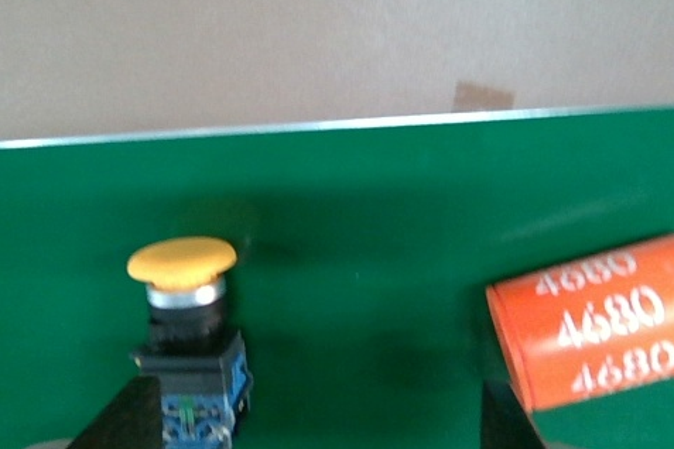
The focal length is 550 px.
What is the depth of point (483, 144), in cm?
20.6
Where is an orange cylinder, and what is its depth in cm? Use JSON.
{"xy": [664, 307], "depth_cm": 18.3}
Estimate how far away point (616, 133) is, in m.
0.20
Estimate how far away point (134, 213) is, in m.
0.22
